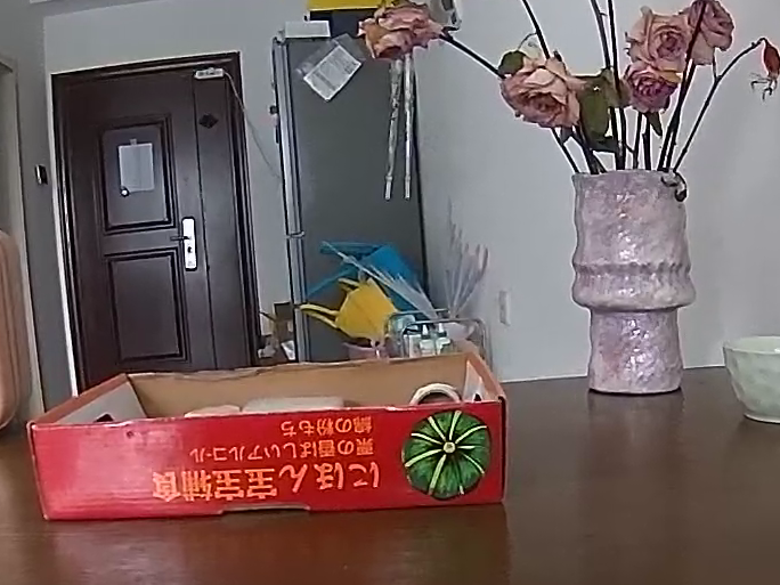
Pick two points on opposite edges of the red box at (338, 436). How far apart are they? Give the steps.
Physical span ≈ 32.3 cm
Endpoints: (34, 456), (504, 426)
Span in pixels = √((504 − 34)² + (456 − 426)²) = 471 px
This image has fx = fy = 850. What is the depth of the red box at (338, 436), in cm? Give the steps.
Distance = focal length × physical span ÷ span in pixels = 850 × 32.3 ÷ 471 = 58.3 cm
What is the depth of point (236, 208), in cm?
510.6
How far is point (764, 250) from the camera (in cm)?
93.2
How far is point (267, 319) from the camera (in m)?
5.07
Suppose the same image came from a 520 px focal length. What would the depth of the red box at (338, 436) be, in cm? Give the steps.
Distance = focal length × physical span ÷ span in pixels = 520 × 32.3 ÷ 471 = 35.7 cm
